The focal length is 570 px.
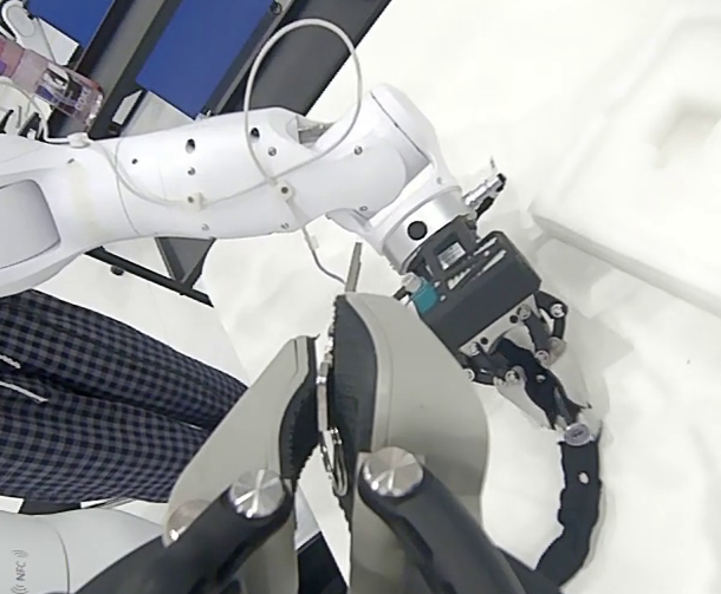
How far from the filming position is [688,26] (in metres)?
0.44

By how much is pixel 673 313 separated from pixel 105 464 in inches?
34.90

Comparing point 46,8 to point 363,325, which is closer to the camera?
point 363,325

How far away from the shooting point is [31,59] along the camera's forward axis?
1034 millimetres

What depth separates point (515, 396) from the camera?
1.370 feet

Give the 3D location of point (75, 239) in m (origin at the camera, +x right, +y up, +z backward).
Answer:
(-0.217, 0.044, -0.416)

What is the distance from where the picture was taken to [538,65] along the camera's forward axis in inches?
22.73

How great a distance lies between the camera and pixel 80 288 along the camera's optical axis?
9.187 feet

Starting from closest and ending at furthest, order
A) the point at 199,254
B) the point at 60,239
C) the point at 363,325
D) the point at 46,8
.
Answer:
the point at 363,325
the point at 60,239
the point at 199,254
the point at 46,8

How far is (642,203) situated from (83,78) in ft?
3.34

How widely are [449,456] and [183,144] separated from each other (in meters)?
0.35

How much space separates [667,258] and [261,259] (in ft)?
1.72

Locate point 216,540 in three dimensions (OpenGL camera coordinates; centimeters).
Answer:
(-2.1, -3.4, -7.7)

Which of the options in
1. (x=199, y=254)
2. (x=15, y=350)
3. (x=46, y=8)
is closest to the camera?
(x=15, y=350)

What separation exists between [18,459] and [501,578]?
974mm

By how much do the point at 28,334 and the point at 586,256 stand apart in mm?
861

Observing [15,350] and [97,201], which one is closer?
[97,201]

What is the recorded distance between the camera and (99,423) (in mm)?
933

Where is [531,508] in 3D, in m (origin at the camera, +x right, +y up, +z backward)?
(0.128, -0.161, -0.423)

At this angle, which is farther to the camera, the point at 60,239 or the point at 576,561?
the point at 60,239

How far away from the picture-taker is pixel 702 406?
376 millimetres

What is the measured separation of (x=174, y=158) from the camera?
1.286ft

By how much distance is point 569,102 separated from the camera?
536 mm
